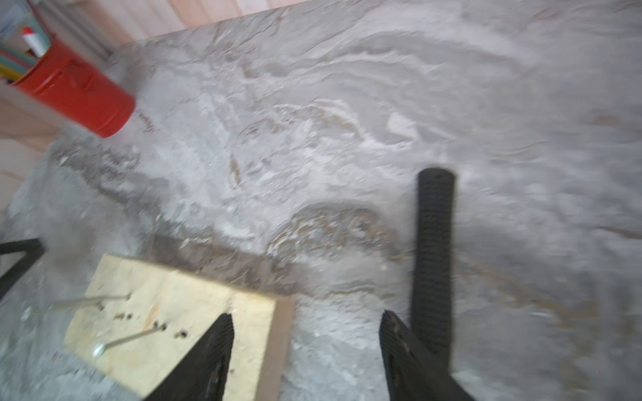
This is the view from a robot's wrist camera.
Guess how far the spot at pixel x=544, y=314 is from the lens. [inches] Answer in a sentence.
The range from the camera to the spot at pixel x=544, y=314 is 5.4 inches.
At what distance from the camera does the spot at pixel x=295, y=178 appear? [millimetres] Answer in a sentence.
The spot at pixel x=295, y=178 sits 234 millimetres from the camera.
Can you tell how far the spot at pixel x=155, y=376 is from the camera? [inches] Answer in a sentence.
In this image, the depth of the spot at pixel x=155, y=376 is roughly 6.4 inches.
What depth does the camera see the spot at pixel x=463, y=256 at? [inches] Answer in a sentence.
Seen from the camera, the spot at pixel x=463, y=256 lies at a depth of 6.4 inches.
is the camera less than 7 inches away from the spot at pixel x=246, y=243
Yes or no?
no
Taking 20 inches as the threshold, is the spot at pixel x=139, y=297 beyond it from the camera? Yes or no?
no
